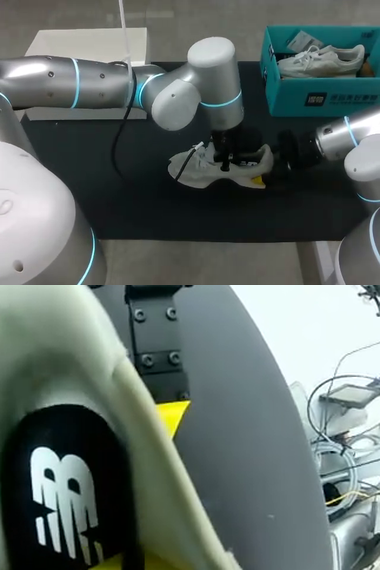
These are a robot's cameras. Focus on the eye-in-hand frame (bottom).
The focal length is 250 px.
Input: Which one is more distant from the lens: the black insole located at <58, 508> or the spot at pixel <252, 417>?
Output: the spot at pixel <252, 417>
Input: If I'm looking through this camera, how far away is the spot at pixel <301, 300> in mm?
Output: 1428 mm
Input: Give me the range from the camera to the spot at pixel <141, 435>. Give it in mm.
Output: 71 mm
Input: Could you work out the distance between the black insole located at <58, 508> and the spot at pixel <319, 485> in mm?
Output: 195 mm
Input: I'd like the distance from the camera to the spot at pixel <192, 306>. Give it in mm.
Output: 211 mm
Input: Please verify whether the lens is less than 100 mm from the spot at pixel <319, 485>.
Output: no
